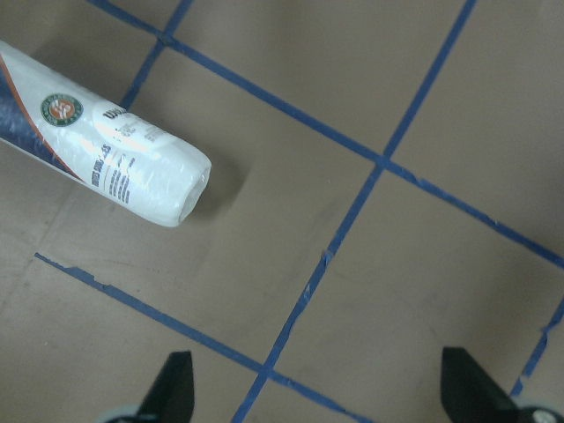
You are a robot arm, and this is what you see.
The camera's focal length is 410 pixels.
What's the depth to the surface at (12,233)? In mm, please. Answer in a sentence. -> It's about 389 mm away.
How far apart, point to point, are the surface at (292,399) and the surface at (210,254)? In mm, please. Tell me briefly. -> About 166 mm, straight-line.
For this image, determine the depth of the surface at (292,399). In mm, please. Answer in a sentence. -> The depth is 405 mm.
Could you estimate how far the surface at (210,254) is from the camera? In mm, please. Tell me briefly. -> Estimated at 398 mm.
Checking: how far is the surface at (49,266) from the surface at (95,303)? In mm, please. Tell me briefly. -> About 56 mm, straight-line.
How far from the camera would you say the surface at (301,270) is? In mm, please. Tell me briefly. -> Looks like 402 mm.
